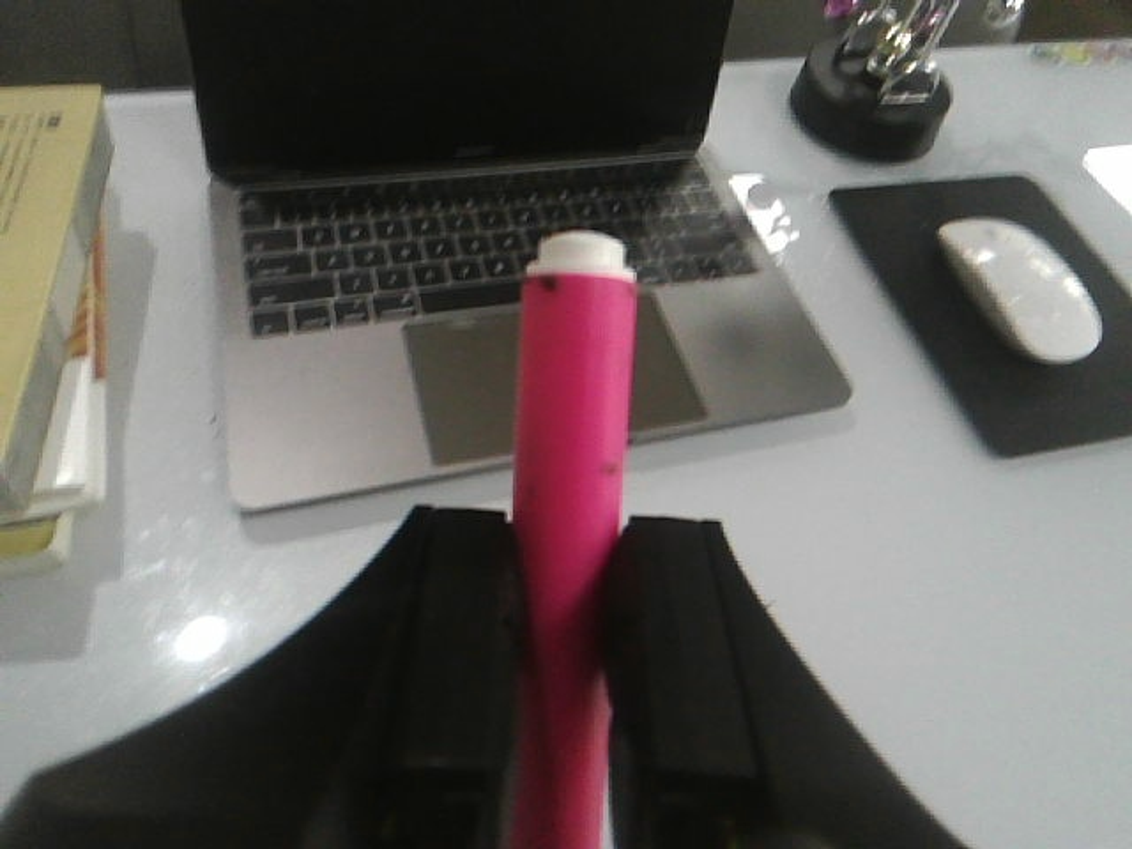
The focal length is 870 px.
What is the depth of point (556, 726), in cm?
11.1
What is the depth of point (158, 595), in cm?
34.2
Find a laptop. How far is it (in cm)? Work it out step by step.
Location: (398, 145)
Edges: (215, 255), (738, 204)
Size in pixels = sqrt((738 - 215)^2 + (255 - 204)^2) = 525 px
Physical size ≈ 30.1 cm
Depth = focal length * physical size / size in pixels = 870 * 30.1 / 525 = 49.9 cm
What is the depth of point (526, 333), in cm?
11.0
